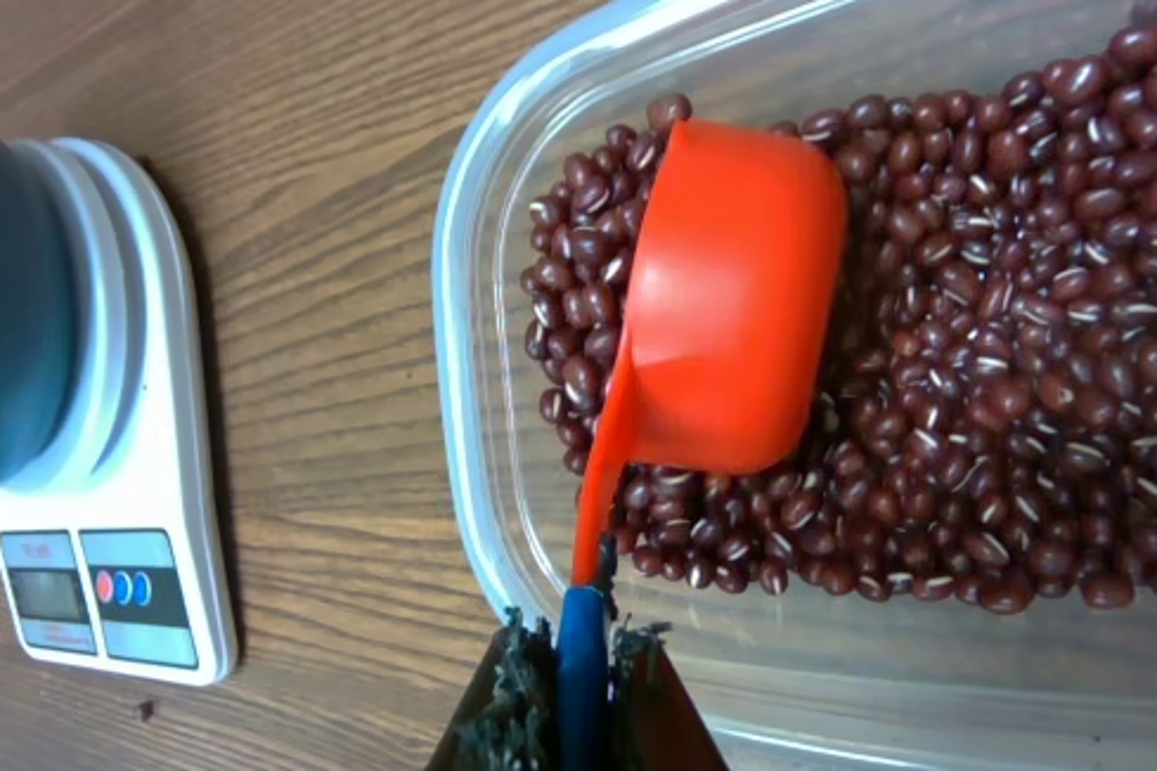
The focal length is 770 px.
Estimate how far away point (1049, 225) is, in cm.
13.5
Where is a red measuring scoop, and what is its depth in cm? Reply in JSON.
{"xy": [741, 230], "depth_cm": 12.3}
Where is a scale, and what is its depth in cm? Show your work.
Position in the image: (100, 514)
Edge pixels: (59, 140), (124, 672)
Span in pixels = sqrt((124 - 59)**2 + (672 - 140)**2) = 536 px
Actual span ~ 21.3 cm
Depth = focal length * actual span / span in pixels = 770 * 21.3 / 536 = 30.6 cm
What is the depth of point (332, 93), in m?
0.260
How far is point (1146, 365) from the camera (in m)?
0.125
